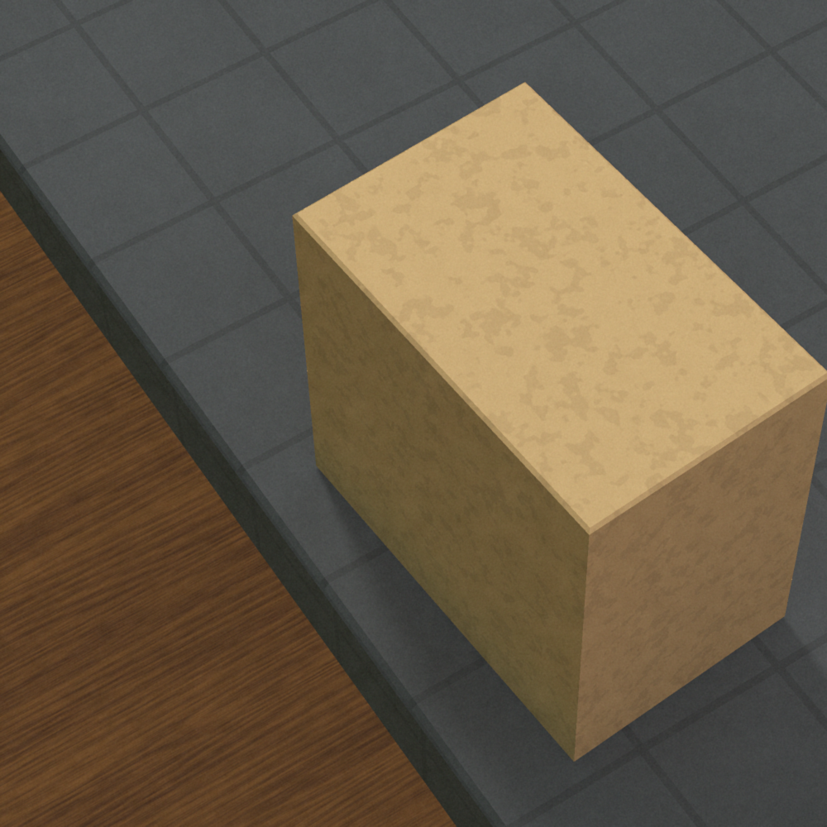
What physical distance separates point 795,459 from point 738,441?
1.15 inches

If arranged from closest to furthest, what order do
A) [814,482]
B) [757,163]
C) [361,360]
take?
[361,360]
[814,482]
[757,163]

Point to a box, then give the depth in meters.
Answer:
(556, 413), 0.496 meters

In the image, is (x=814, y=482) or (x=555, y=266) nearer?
(x=555, y=266)

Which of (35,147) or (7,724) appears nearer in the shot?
(35,147)

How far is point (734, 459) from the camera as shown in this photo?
0.50 meters

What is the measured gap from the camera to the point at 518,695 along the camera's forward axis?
56.6cm

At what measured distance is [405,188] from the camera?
0.53 metres

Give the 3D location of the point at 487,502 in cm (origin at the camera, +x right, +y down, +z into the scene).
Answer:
(1.5, 1.8, 51.8)

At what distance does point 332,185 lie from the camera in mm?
656

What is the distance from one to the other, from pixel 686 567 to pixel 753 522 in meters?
0.02

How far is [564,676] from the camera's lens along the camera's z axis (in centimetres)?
53.4

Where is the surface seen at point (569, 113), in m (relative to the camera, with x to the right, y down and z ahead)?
(0.042, -0.080, 0.669)

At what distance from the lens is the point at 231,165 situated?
66.1 cm

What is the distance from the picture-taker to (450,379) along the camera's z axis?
501 millimetres

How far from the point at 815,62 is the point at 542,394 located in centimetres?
21.7

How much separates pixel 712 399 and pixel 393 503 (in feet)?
0.33

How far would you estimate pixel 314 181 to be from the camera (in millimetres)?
657
